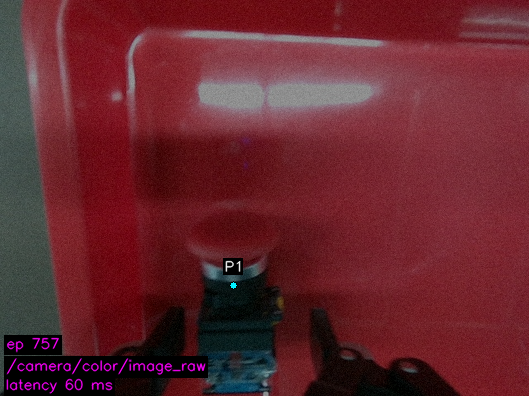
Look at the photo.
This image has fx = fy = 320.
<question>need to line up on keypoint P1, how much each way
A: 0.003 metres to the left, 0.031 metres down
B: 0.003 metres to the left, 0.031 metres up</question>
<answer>B</answer>
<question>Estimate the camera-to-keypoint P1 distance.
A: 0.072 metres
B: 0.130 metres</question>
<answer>B</answer>
